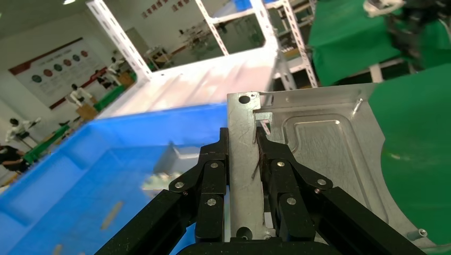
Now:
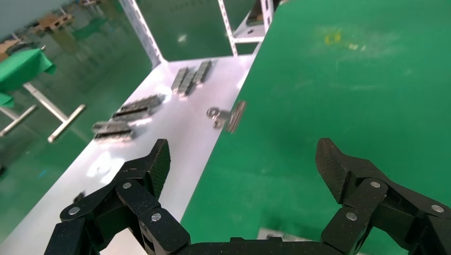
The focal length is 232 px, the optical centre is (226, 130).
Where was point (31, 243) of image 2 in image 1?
out of view
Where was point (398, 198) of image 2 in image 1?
on the gripper
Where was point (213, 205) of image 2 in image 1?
out of view
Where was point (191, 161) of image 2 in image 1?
out of view
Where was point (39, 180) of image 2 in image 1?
out of view
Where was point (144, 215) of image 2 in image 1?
on the gripper
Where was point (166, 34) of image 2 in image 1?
hidden
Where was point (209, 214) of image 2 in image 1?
out of view
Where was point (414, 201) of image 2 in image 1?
on the gripper
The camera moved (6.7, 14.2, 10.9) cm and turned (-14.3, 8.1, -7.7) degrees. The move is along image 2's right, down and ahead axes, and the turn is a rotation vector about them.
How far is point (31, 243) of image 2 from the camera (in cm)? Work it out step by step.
In image 1: out of view, so can't triangulate
Depth ≈ 48.6 cm
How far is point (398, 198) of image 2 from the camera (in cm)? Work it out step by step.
In image 1: it moves with the camera, so can't triangulate
Depth ≈ 9.9 cm
